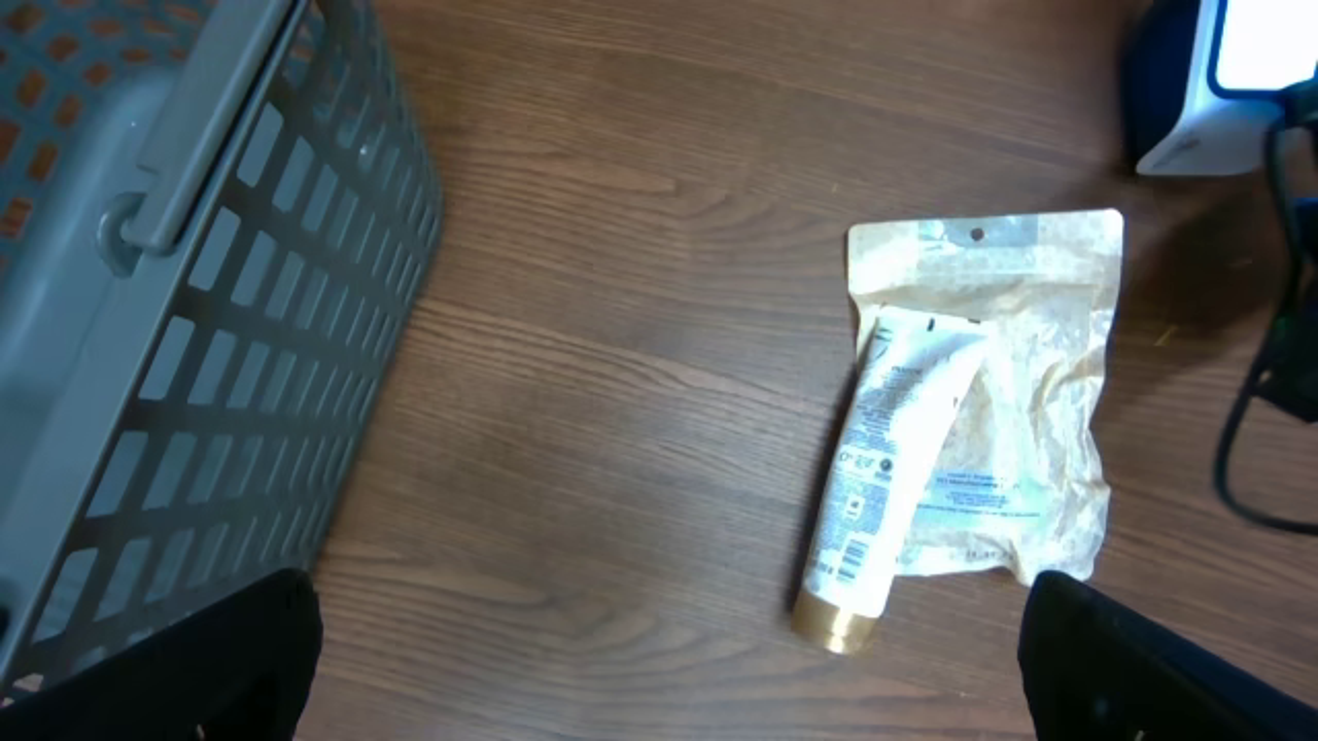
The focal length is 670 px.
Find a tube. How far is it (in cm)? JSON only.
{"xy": [927, 346], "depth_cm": 41.6}
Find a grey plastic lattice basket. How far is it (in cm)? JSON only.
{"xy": [221, 182], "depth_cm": 19.0}
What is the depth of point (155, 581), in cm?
24.2
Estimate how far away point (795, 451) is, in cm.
43.7
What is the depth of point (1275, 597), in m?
0.43
